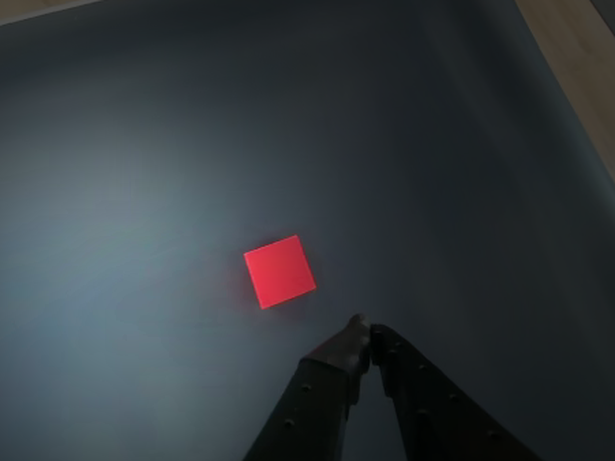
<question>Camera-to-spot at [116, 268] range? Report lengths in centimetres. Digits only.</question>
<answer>18.1</answer>
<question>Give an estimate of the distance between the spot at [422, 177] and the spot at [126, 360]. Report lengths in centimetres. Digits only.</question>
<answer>18.5</answer>
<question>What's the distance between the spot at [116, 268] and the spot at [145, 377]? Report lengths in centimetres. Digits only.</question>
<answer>5.7</answer>
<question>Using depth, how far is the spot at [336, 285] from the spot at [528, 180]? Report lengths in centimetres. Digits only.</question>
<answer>12.9</answer>
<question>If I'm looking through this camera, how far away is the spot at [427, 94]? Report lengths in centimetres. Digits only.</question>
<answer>20.0</answer>
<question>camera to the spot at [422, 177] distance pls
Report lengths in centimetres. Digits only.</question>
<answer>19.3</answer>
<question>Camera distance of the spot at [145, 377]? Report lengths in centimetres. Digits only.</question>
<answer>17.4</answer>
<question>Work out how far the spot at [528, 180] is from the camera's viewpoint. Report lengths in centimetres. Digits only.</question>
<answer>19.5</answer>
